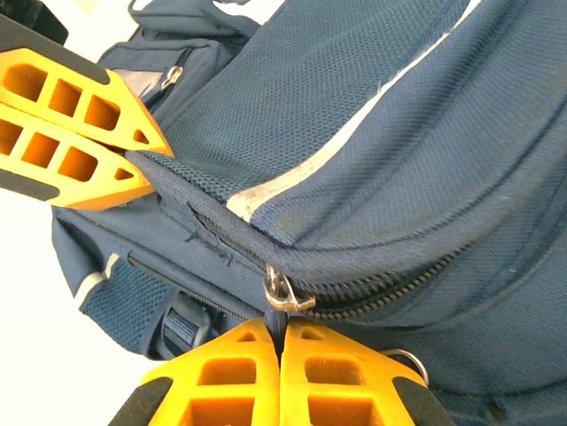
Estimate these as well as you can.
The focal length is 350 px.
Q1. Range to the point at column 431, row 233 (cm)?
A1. approximately 8.3 cm

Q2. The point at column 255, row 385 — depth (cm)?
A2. approximately 6.2 cm

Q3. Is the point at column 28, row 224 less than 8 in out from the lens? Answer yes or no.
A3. no

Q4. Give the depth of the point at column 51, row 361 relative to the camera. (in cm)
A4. approximately 29.0 cm

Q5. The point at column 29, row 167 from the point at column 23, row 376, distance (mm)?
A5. approximately 275 mm

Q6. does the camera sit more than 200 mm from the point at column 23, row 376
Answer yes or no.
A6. yes

